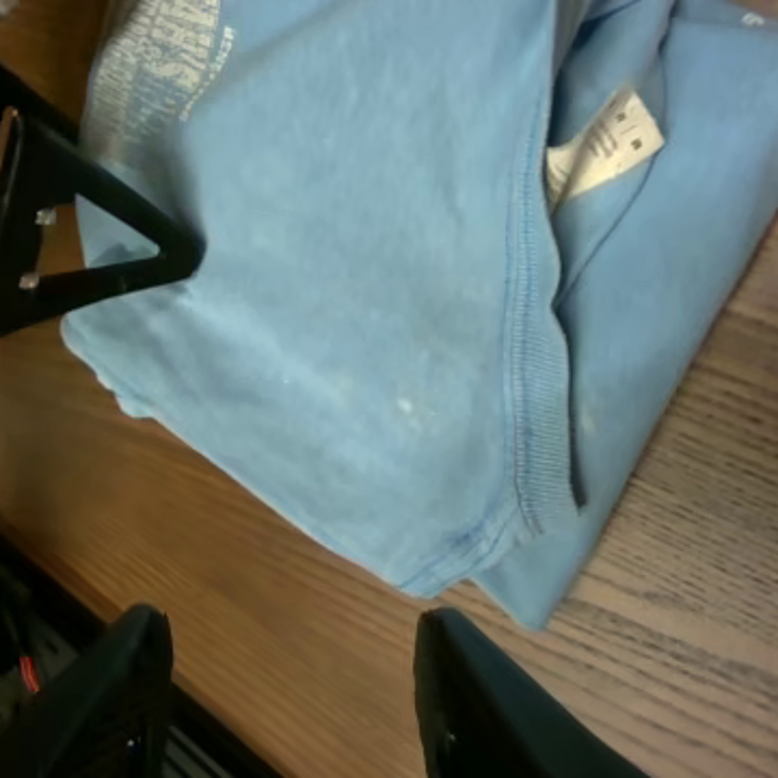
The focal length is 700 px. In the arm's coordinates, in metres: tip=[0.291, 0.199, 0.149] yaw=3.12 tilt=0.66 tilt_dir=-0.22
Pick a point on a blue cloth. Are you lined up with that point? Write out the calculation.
Blue cloth: at (413, 355)
Going straight down, the gripper lands at: (588, 391)
Offset right in the image ≈ -0.053 m
Offset up in the image ≈ 0.003 m
Image right, in the arm's axes = (cos(yaw), sin(yaw)) = (cos(3.12), sin(3.12)) = (-1.000, 0.022)
Image up, in the arm's axes = (-sin(yaw), cos(yaw)) = (-0.022, -1.000)
Move = offset right × image right + offset up × image up = -0.053 × (-1.000, 0.022) + 0.003 × (-0.022, -1.000) = (0.053, -0.004) m
New position = tip + move = (0.291, 0.199) + (0.053, -0.004) = (0.344, 0.195) m
Length of the move = √(0.053² + (-0.004)²) = 0.053 m
Lined up (within 0.02 m)? 0.053 ≥ 0.02, so no
